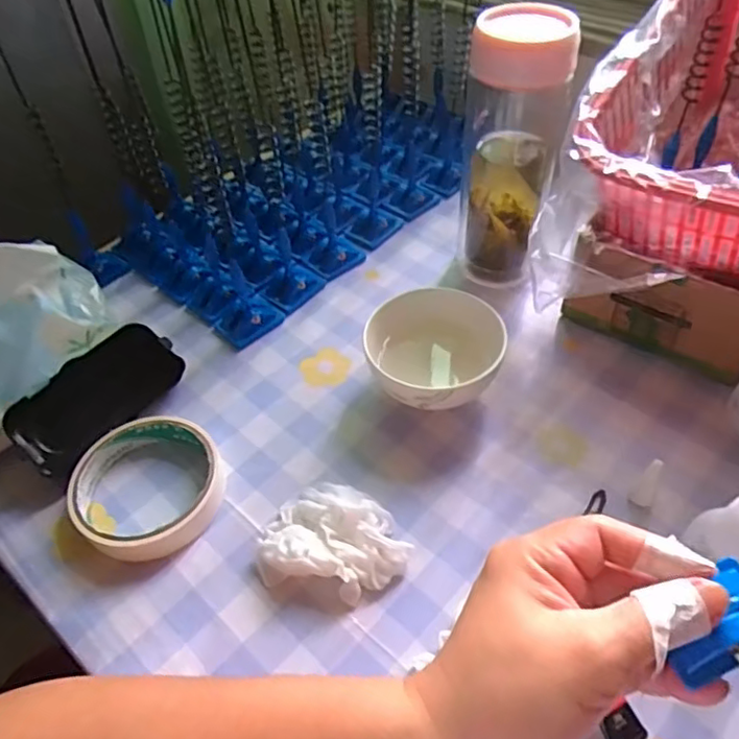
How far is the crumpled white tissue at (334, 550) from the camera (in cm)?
35.0
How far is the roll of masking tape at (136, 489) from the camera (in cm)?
37.8
